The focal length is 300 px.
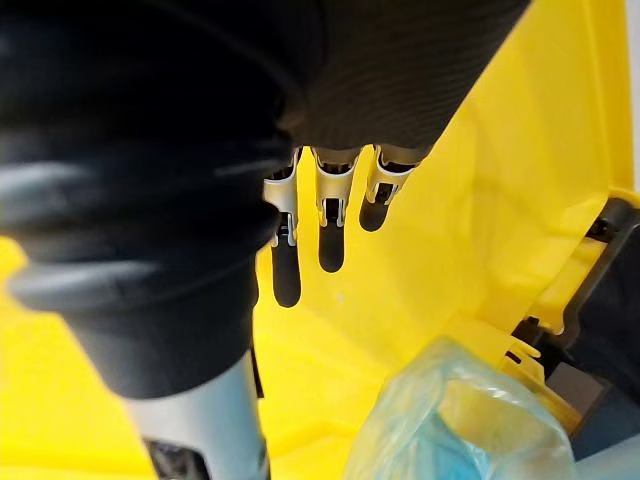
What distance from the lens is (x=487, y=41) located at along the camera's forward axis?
0.159ft

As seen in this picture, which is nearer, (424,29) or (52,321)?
(424,29)

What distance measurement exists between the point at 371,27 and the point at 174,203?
0.038 m

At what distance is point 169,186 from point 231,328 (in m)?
0.030

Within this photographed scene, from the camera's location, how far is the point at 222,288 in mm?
57

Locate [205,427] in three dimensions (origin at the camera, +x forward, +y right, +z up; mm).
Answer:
(62, -21, -35)

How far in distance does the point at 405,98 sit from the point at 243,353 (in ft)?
0.202

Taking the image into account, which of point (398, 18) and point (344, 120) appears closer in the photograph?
point (398, 18)

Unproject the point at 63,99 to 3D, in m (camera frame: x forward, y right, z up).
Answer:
(0.036, -0.030, 0.018)

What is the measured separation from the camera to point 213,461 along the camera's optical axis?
6.3cm

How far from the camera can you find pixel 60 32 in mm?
33

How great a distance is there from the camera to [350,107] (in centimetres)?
6.2

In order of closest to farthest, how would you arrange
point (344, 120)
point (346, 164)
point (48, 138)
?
point (48, 138)
point (344, 120)
point (346, 164)

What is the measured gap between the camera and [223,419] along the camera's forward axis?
64 mm

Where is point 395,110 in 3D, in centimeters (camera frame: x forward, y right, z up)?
(6.3, 1.8, 3.0)

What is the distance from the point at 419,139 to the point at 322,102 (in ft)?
0.097

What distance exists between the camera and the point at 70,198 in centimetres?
4.1

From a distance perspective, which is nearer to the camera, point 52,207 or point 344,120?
point 52,207

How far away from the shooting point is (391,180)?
0.402ft

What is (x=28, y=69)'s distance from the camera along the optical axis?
3.3cm

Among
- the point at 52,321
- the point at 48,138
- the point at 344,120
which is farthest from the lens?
the point at 52,321

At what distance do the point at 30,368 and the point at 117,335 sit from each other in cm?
17.6

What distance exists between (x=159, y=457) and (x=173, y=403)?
0.042ft
